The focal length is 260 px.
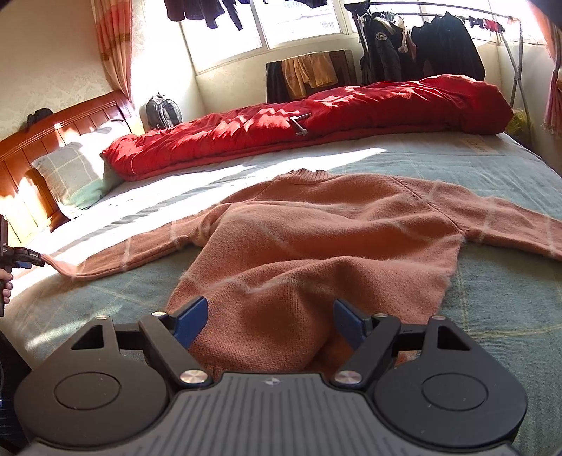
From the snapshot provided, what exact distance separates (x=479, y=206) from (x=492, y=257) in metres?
0.09

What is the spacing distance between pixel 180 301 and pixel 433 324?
0.652ft

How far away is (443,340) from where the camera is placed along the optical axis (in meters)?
0.07

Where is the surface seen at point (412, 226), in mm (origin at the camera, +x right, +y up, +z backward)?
(170, 18, -286)

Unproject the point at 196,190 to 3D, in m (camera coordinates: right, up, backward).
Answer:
(-0.212, 0.143, -0.708)

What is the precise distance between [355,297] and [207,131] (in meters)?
0.96

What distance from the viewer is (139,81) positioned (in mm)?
1576

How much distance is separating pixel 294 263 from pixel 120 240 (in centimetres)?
50.1

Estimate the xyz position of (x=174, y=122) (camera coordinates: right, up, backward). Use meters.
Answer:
(-0.768, 0.938, -1.814)

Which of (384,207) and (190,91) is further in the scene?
(190,91)

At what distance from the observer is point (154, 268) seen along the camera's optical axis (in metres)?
0.41

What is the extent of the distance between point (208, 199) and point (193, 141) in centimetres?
45.9

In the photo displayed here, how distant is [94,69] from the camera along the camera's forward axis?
115.3 centimetres

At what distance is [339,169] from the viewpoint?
0.56 meters

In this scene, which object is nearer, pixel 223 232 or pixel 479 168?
pixel 223 232

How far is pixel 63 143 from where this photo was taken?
100.1cm

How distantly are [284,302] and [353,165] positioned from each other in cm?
46.4

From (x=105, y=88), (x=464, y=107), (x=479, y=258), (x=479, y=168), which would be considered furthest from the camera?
(x=105, y=88)

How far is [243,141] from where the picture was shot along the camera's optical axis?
869 mm

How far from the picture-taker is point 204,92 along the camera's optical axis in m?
2.41

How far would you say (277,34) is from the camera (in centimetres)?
191.7

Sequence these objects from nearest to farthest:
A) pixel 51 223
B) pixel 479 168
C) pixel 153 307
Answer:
pixel 153 307 → pixel 479 168 → pixel 51 223

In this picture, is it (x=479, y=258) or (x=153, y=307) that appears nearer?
(x=479, y=258)
